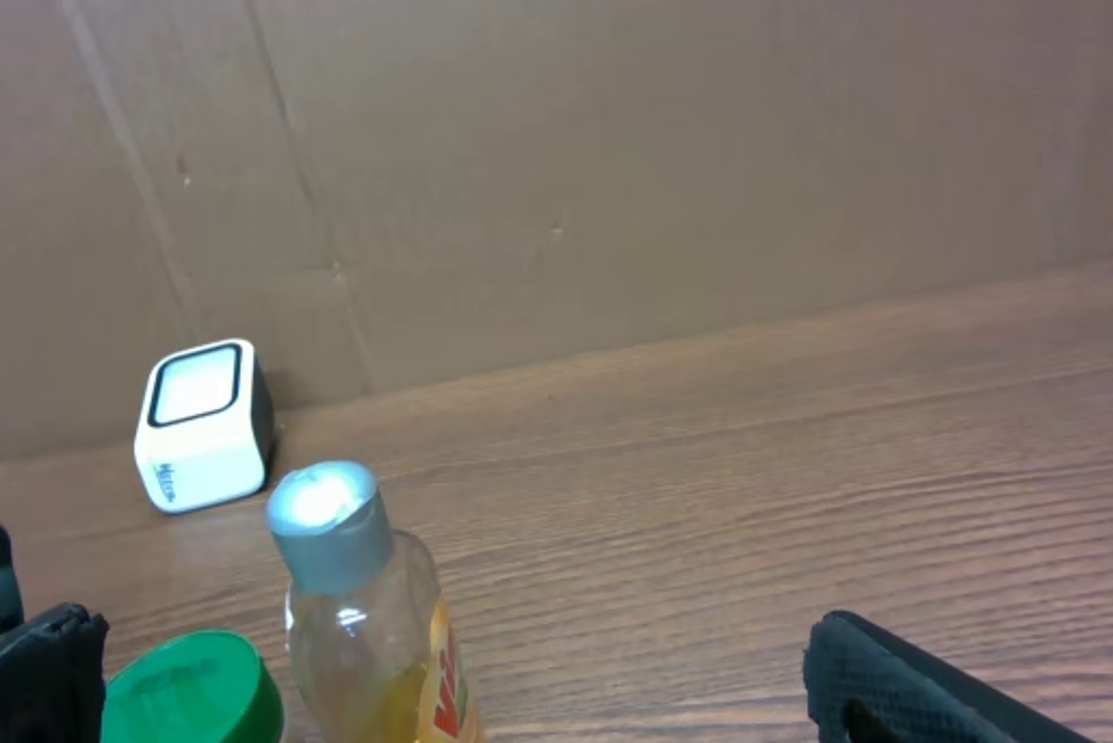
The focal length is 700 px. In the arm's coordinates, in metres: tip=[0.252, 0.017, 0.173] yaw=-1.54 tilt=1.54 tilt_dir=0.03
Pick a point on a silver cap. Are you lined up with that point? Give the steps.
Silver cap: pixel (328, 516)
Where the gripper would land if lowered vertically: below the picture
Error right in the picture ≈ -0.046 m
Error up in the picture ≈ 0.079 m
Picture right, in the arm's axes = (cos(yaw), sin(yaw)) = (cos(-1.54), sin(-1.54)) = (0.031, -1.000)
Picture up, in the arm's axes = (-sin(yaw), cos(yaw)) = (1.000, 0.031)
Move = error right · picture right + error up · picture up = -0.046 · (0.031, -1.000) + 0.079 · (1.000, 0.031) = (0.078, 0.048) m
New position = tip + move = (0.252, 0.017) + (0.078, 0.048) = (0.330, 0.065) m
Length of the move = √(0.078² + 0.048²) = 0.092 m
Lined up (within 0.02 m)? 0.092 ≥ 0.02, so no
